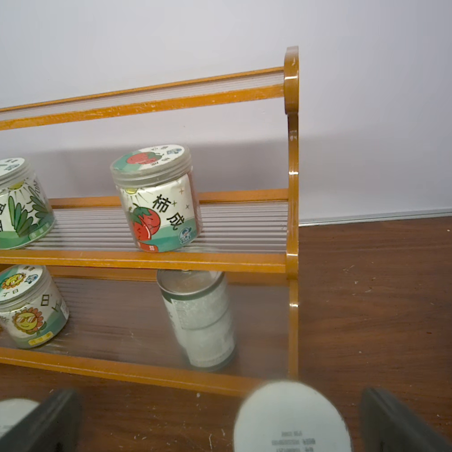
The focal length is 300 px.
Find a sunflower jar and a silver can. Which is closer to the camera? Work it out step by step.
Sunflower jar: at (21, 295), depth ≈ 39.8 cm
Silver can: at (194, 292), depth ≈ 30.7 cm
Compare the depths: 30.7 < 39.8
Closer to the camera: silver can
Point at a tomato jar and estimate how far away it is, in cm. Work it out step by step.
Position in the image: (153, 180)
Endpoints: (122, 206), (195, 191)
Size in the image = √((195 - 122)² + (206 - 191)²) = 75 px
True size ≈ 7.7 cm
Distance = focal length × true size / size in the image = 300 × 7.7 / 75 = 30.8 cm
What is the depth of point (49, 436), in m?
0.083
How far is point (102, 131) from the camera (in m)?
0.578
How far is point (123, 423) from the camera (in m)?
0.351
